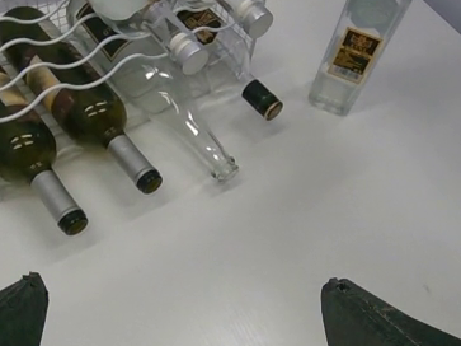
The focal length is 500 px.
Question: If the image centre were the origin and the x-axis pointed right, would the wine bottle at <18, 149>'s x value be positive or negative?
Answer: negative

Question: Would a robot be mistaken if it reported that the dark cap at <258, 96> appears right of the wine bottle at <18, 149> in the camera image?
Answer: no

